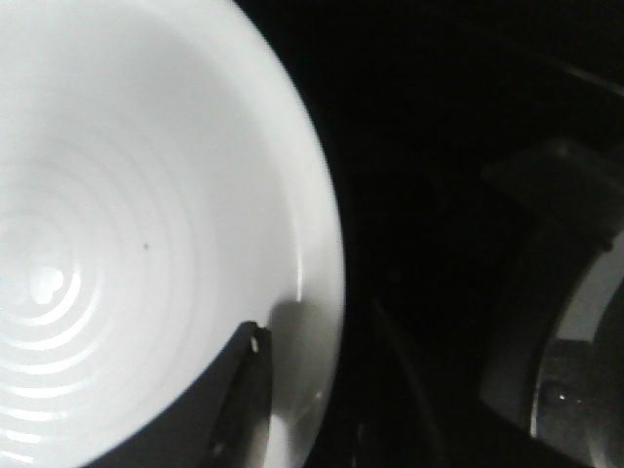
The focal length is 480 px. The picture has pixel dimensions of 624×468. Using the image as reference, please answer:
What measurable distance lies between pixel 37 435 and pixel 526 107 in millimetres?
153

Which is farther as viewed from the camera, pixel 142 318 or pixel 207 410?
pixel 142 318

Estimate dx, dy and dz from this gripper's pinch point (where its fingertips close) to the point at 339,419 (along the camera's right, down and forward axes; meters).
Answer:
(0.005, 0.021, 0.014)

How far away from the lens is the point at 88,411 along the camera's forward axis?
127mm

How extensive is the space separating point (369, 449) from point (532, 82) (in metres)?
0.104

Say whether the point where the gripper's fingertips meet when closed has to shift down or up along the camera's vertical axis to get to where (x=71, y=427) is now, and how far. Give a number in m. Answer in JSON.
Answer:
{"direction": "down", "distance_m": 0.022}

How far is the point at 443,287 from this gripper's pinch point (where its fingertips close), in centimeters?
3.6

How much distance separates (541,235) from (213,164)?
0.261 feet

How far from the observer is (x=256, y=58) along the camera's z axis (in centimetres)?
10.6

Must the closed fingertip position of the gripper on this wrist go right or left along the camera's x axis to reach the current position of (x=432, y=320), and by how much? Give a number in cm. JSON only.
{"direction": "right", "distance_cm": 2.9}

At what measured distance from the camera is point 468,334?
0.401ft

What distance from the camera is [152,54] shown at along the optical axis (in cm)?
11.6

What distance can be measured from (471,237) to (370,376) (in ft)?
0.143

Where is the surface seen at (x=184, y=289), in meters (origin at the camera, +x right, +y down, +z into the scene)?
(-0.032, 0.017, 0.124)

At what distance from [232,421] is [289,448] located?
0.040m

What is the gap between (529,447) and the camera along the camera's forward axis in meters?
0.064

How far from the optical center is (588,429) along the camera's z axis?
0.114m

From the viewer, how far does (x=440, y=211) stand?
125 mm

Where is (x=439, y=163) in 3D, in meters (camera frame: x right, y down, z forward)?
(0.034, -0.015, 0.125)

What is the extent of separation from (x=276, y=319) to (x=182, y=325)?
0.027 metres

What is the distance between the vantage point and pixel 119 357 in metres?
0.127

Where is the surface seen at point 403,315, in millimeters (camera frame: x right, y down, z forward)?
(25, 24, 127)

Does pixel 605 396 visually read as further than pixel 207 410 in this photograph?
Yes

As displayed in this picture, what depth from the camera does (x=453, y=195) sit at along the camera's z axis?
0.124m

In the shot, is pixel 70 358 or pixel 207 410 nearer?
pixel 207 410
